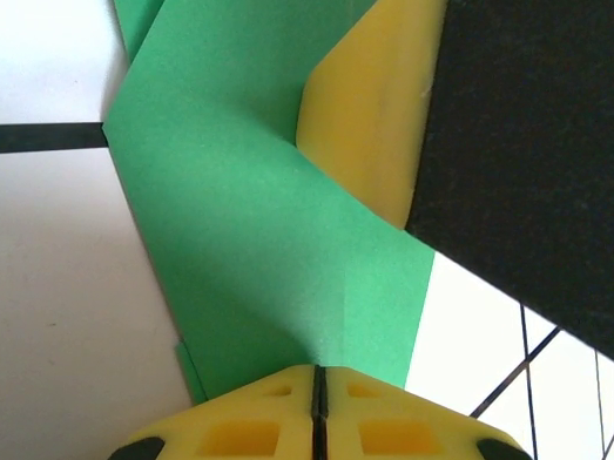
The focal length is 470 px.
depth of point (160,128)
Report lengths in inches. 3.1
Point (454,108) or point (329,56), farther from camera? point (329,56)
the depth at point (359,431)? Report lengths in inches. 2.8
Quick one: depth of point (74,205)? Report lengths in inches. 2.8
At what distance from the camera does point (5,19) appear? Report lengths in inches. 2.5
